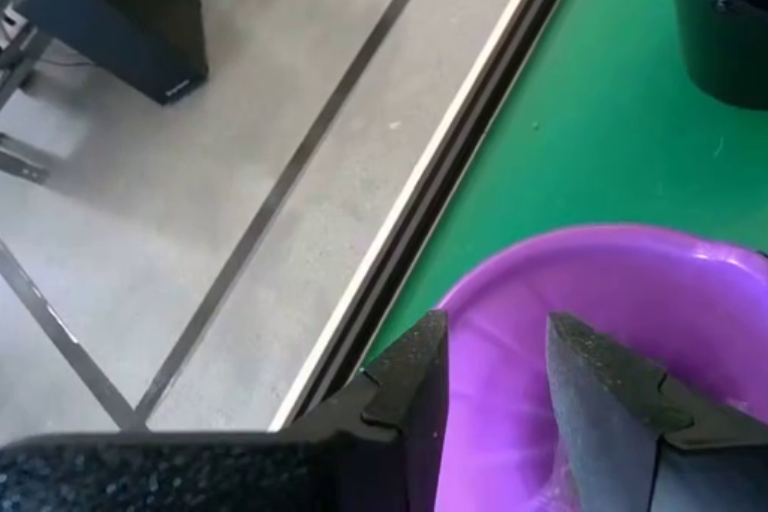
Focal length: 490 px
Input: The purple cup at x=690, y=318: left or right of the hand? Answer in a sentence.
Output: To reach the purple cup at x=690, y=318, the hand has to go right.
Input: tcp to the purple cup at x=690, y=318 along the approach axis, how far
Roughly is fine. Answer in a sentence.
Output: The forward distance from the fingertips along the gripper's pointing direction to the purple cup at x=690, y=318 is 9 cm.
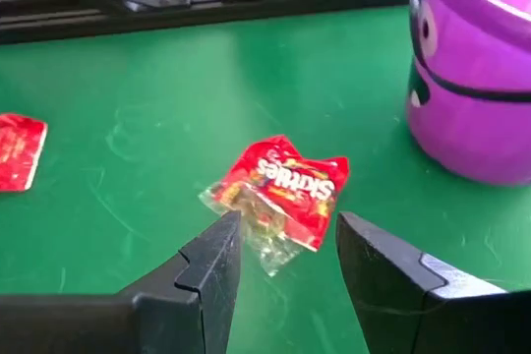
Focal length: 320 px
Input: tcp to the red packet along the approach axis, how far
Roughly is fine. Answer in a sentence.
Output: The forward distance from the fingertips along the gripper's pointing direction to the red packet is 11 cm.
